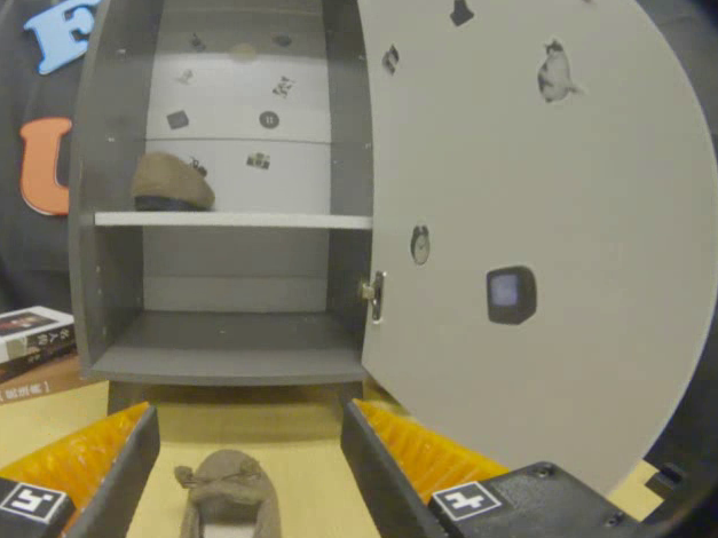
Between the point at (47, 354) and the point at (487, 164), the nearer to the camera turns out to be the point at (487, 164).
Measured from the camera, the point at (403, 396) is 33.1cm away.
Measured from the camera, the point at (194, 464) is 34.9cm away.
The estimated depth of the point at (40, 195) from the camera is 62.7cm.
